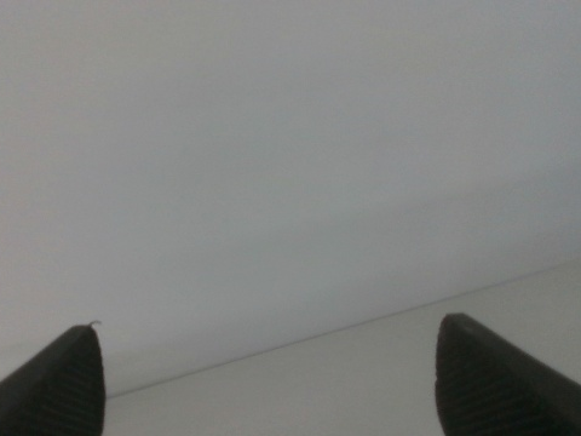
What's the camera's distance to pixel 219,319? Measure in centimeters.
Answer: 65.5 cm
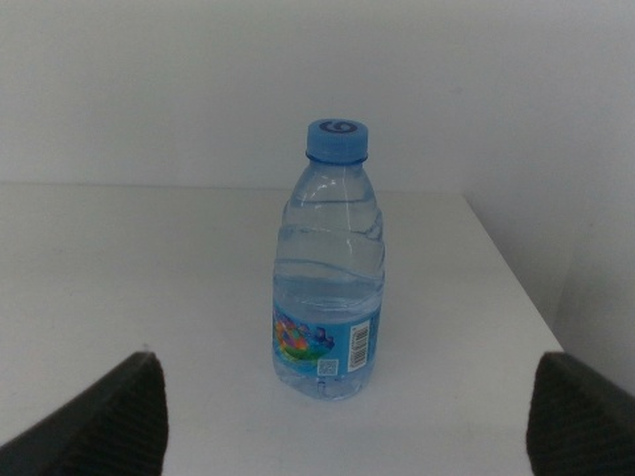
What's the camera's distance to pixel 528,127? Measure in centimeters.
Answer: 61.9 cm
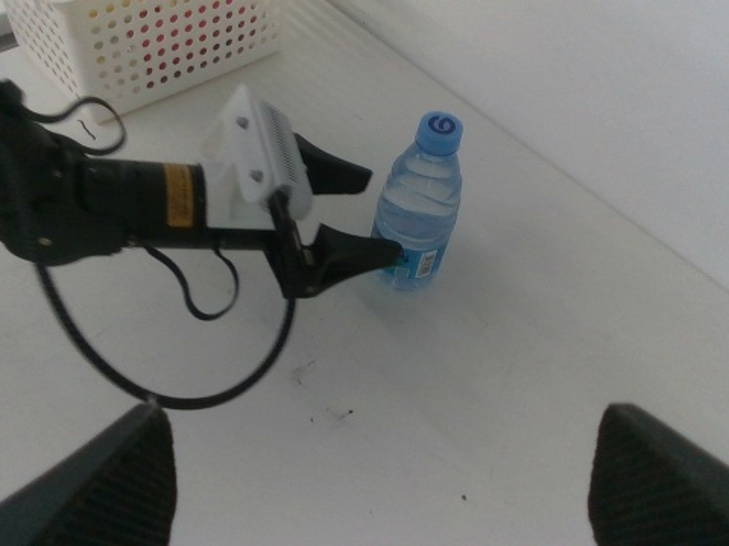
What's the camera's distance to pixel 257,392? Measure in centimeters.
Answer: 51.6 cm
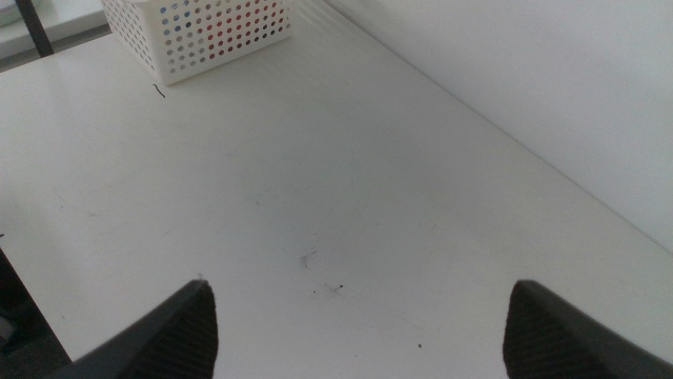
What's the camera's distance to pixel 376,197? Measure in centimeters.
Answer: 60.3 cm
